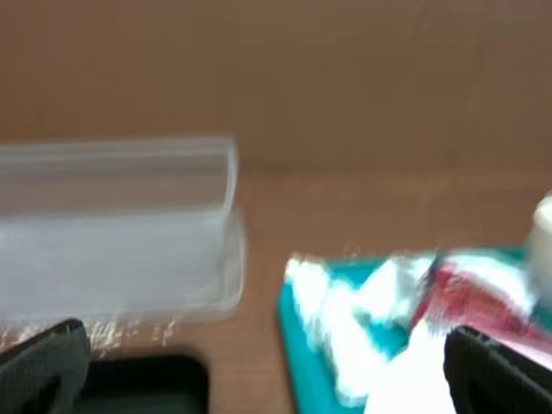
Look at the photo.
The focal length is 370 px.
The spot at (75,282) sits 31.5 centimeters from the camera.
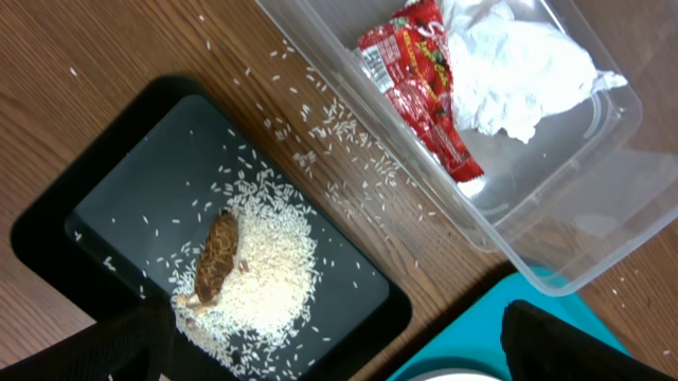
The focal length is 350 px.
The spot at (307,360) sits 32.2 centimeters from the camera.
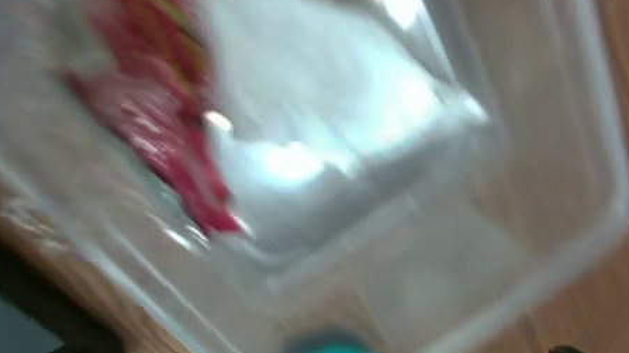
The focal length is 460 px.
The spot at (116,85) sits 19.8 centimeters from the camera.
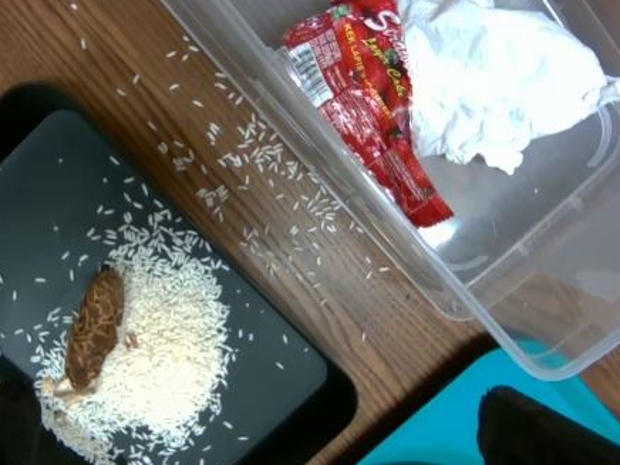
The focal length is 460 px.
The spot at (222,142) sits 28.5 centimeters from the camera.
